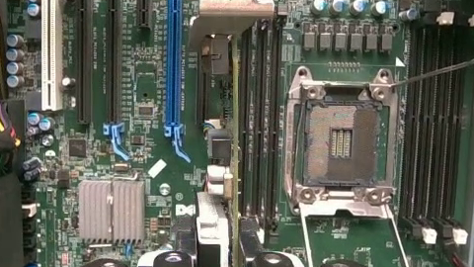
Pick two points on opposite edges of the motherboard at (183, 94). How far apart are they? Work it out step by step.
Real size ≈ 31.7 cm
Opposite edges: (11, 91), (471, 101)
Apparent size = √((471 - 11)² + (101 - 91)²) = 460 px
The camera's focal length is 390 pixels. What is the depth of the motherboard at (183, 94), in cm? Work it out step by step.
Distance from the camera = focal length · real size / apparent size = 390 · 31.7 / 460 = 26.9 cm
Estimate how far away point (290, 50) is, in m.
0.264
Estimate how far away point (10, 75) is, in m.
0.261
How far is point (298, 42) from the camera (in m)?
0.263
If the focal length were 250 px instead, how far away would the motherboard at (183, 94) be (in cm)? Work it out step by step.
Distance from the camera = focal length · real size / apparent size = 250 · 31.7 / 460 = 17.2 cm
